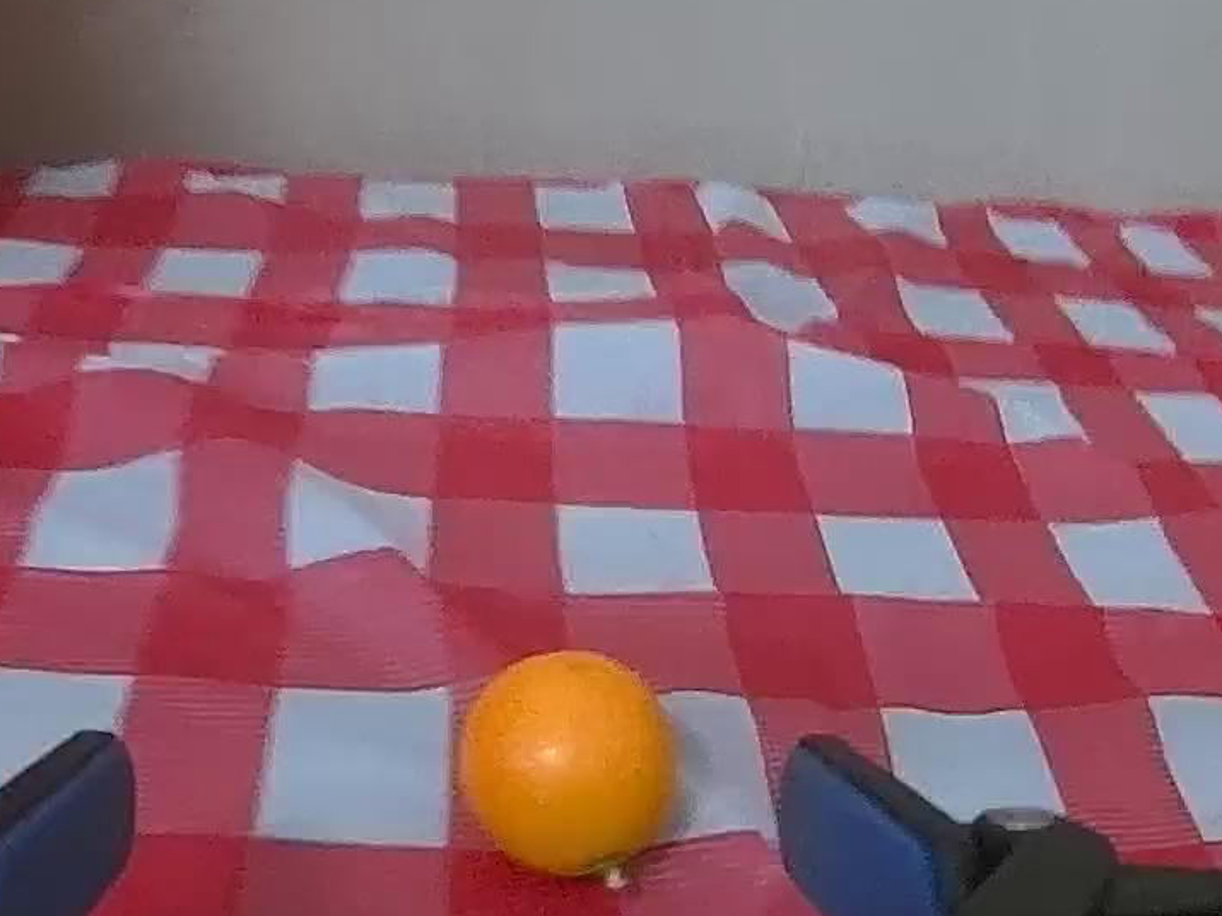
In the picture, is moving to the cloth at (1173,530) from the centre a move away from or towards the left edge?
=> Away from.
Is a rightward sweep from the image centre the one that risks meeting the cloth at (1173,530)?
=> Yes.
